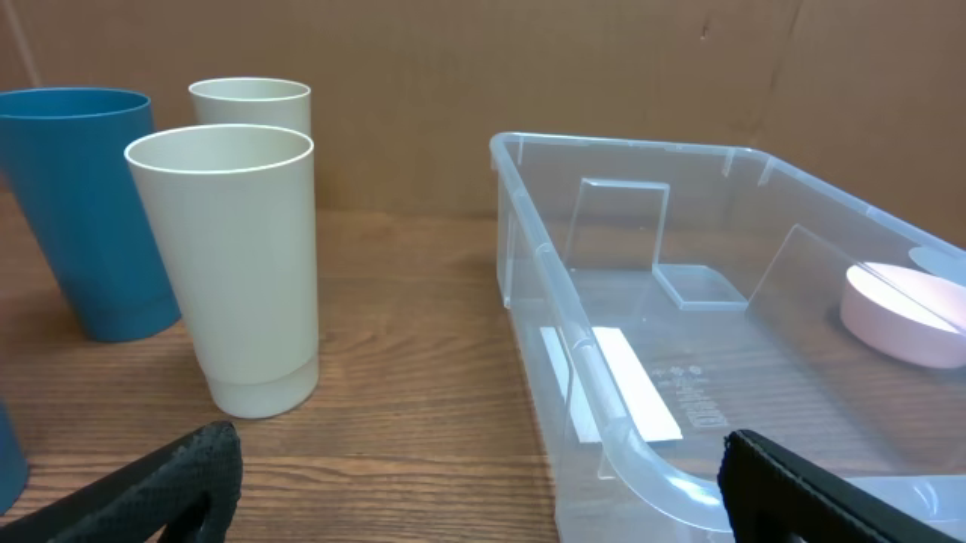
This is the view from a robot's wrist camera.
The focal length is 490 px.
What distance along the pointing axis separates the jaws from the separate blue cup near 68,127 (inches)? 8.5
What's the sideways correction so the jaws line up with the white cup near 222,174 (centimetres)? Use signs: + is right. -11.9
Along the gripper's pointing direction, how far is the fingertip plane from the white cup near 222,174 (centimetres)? 14.9
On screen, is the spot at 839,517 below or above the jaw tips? below
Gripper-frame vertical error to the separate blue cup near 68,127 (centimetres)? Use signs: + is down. -2.5
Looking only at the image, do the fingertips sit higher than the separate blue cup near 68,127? no
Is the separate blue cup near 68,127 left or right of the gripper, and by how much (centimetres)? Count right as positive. -23.9
